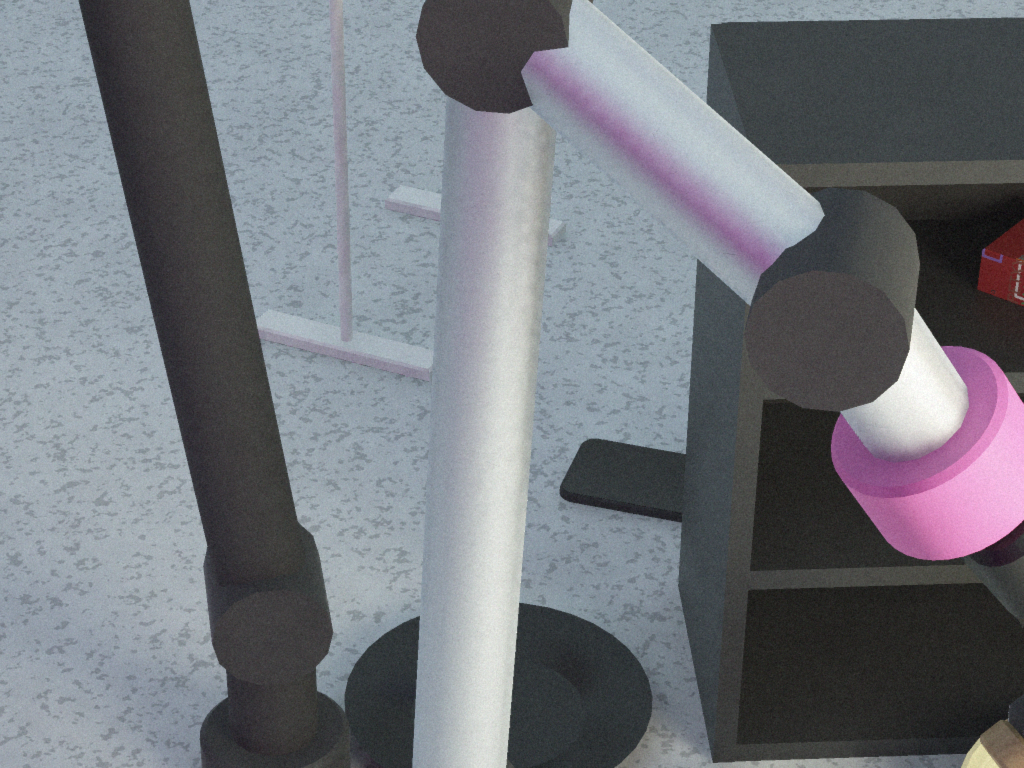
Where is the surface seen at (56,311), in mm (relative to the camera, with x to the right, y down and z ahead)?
(-371, -59, 1949)

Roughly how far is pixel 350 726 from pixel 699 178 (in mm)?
707

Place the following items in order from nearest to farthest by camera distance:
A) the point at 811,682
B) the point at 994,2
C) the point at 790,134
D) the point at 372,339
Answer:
1. the point at 790,134
2. the point at 811,682
3. the point at 372,339
4. the point at 994,2

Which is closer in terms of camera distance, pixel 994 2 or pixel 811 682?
pixel 811 682

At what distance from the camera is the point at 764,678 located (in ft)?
5.058

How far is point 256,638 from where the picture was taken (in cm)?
137.9

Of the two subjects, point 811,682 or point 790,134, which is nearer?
point 790,134

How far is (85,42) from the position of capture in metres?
2.391

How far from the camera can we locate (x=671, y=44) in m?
2.399

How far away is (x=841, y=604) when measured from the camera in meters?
1.608

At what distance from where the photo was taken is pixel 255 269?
201.0cm

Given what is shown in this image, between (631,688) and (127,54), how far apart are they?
0.564 metres

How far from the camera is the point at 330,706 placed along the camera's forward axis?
148.2cm

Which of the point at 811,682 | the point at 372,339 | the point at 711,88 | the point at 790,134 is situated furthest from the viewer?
the point at 372,339

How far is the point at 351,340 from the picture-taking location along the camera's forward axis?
1892 millimetres

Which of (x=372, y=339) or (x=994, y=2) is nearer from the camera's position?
(x=372, y=339)

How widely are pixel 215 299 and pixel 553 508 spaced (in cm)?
50.8

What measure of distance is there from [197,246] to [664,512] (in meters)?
0.557

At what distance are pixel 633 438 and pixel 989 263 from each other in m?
0.445

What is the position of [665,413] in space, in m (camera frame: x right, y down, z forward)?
(0.117, 0.023, 1.829)

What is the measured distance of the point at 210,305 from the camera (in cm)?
127.0

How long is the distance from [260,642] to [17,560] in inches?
13.65

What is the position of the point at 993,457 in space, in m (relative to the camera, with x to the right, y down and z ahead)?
(0.179, 0.027, 0.891)
